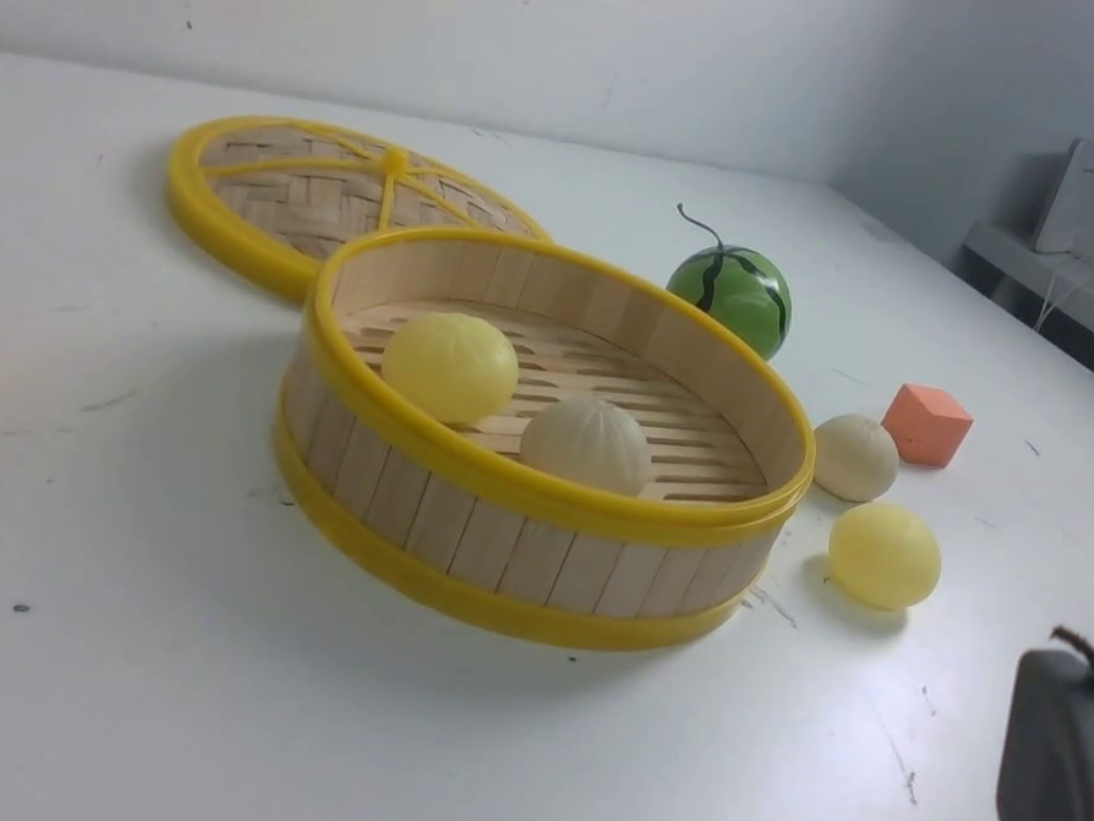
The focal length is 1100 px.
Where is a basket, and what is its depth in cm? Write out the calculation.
Position in the image: (561, 564)
Opposite edges: (301, 342), (771, 544)
Span in pixels = sqrt((771 - 301)^2 + (544 - 342)^2) = 512 px
Actual span ≈ 19.7 cm
Distance = focal length * actual span / span in pixels = 1100 * 19.7 / 512 = 42.3 cm
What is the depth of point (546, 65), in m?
0.90
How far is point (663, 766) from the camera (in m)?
0.39
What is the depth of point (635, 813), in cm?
36.3
